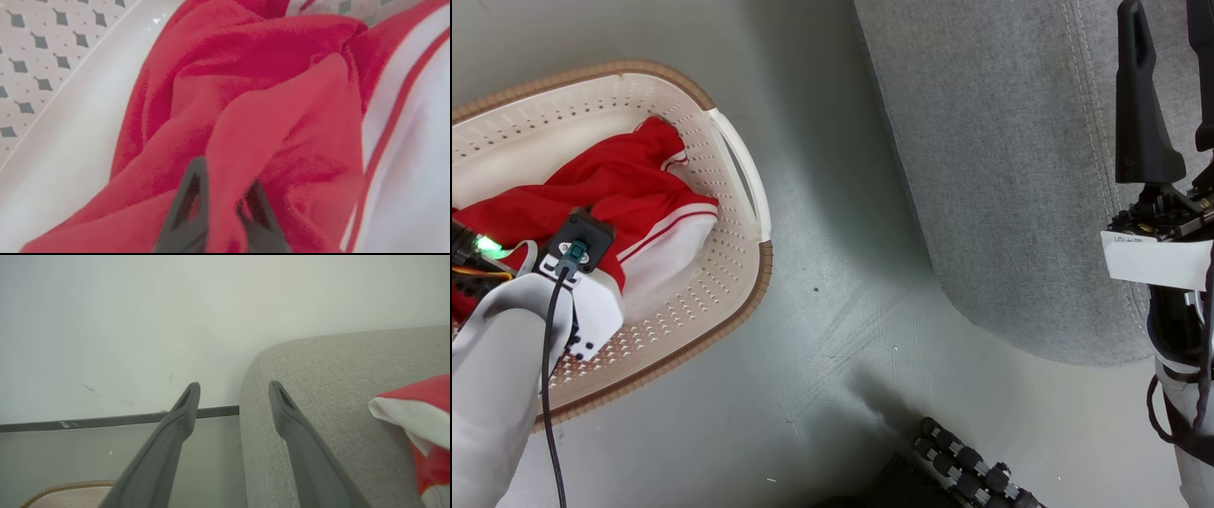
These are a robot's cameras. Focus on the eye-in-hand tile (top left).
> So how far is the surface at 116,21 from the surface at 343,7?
Around 0.103 meters
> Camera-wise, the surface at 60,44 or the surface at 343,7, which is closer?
The surface at 343,7
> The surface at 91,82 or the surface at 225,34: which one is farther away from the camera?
The surface at 91,82
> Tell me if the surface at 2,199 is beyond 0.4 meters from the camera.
No
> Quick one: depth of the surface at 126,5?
Around 0.186 meters
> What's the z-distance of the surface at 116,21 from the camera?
Around 0.189 meters
